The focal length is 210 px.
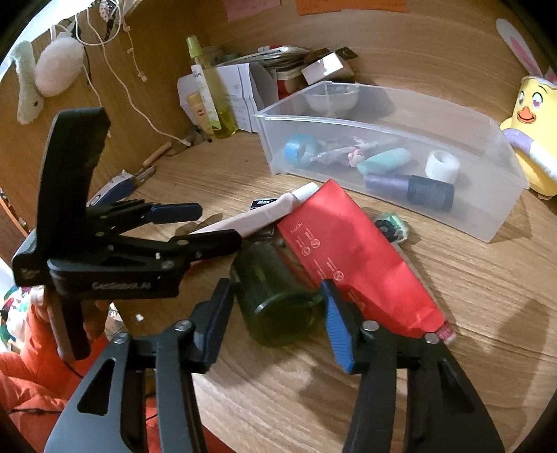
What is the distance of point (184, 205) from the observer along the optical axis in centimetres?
19.9

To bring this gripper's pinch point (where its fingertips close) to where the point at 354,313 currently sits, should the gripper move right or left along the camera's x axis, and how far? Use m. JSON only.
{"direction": "right", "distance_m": 0.034}

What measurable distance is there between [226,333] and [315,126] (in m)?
0.178

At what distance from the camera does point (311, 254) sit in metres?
0.136

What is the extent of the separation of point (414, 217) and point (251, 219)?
0.143 meters

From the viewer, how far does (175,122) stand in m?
0.418

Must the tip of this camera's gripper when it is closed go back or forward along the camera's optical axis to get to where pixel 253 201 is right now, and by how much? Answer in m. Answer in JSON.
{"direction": "forward", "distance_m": 0.087}

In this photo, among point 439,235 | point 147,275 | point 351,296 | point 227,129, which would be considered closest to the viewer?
point 147,275

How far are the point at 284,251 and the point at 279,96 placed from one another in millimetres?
311

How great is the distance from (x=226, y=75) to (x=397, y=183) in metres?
0.322

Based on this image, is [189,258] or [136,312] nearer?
[189,258]

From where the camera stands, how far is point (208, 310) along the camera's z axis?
0.288 feet

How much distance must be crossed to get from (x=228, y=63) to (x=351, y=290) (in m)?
0.410

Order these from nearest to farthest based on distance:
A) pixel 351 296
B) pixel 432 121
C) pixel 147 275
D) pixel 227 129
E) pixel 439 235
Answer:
pixel 147 275, pixel 351 296, pixel 439 235, pixel 432 121, pixel 227 129

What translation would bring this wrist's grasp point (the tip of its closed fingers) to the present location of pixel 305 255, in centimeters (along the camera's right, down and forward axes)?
(1.9, -2.1, 0.9)

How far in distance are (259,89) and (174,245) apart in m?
0.295

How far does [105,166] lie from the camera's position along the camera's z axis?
0.323 m

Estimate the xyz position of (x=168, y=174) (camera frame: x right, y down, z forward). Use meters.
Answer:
(-0.187, -0.102, 0.339)

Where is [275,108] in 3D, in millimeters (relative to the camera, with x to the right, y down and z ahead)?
(2, -134, 207)

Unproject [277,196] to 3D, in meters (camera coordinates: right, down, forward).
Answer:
(0.004, -0.037, 0.223)

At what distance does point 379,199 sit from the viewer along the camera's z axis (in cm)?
18.5

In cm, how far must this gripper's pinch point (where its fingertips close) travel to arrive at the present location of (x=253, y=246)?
3.2

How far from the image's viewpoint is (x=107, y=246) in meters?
0.096

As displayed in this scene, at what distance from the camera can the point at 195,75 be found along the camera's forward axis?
287 millimetres

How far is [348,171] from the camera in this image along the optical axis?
0.610 feet

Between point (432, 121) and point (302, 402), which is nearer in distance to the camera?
point (302, 402)

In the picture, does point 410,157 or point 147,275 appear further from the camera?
point 410,157
